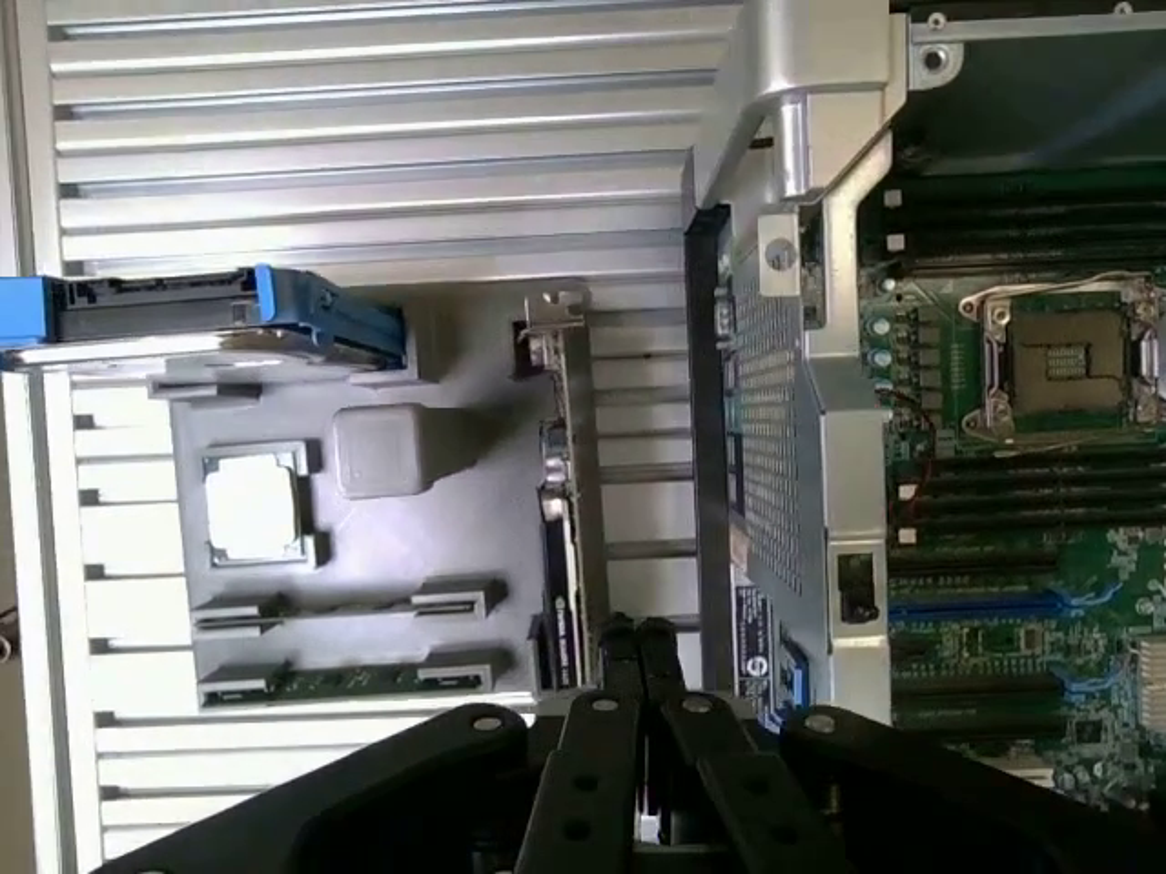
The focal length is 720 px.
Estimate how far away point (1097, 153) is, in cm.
32.2
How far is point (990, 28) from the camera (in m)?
0.192
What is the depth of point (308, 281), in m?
0.221
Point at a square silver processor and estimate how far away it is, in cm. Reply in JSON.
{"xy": [252, 483], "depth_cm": 35.2}
